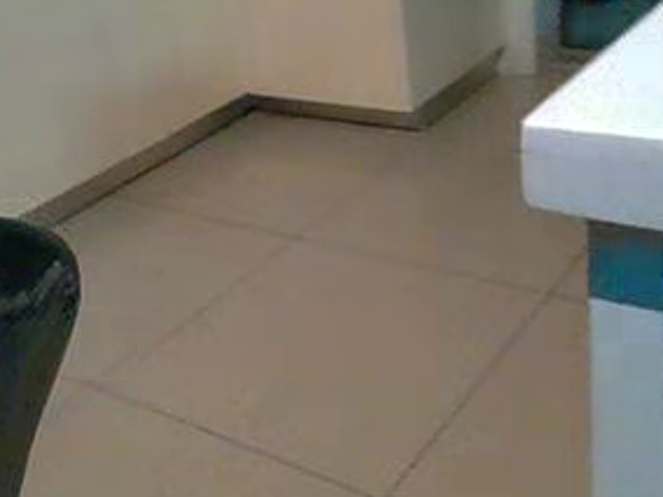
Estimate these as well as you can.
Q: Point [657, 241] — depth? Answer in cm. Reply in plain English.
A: Roughly 33.6 centimeters from the viewpoint.
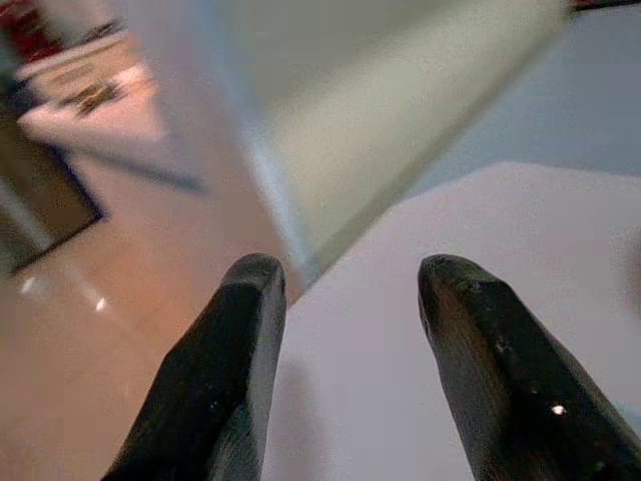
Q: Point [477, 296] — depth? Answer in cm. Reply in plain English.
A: Roughly 7.2 centimeters from the viewpoint.
